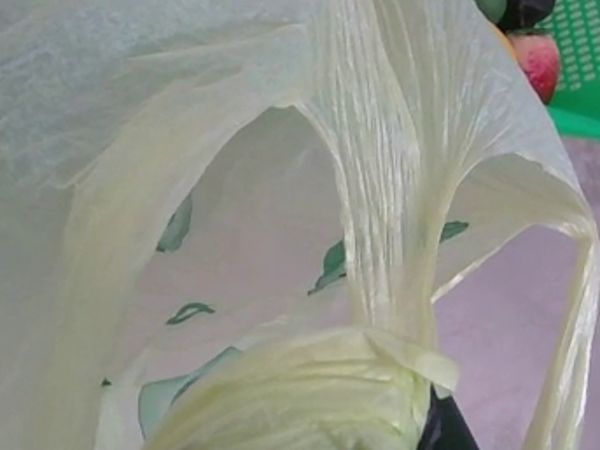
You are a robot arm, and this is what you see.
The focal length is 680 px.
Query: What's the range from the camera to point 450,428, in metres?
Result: 0.078 m, roughly.
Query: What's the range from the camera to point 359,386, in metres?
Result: 0.089 m, roughly.
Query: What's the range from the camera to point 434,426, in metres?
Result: 0.079 m, roughly.
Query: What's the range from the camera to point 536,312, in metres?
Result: 0.477 m, roughly.
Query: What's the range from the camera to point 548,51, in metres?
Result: 0.465 m, roughly.
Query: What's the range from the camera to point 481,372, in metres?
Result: 0.437 m, roughly.
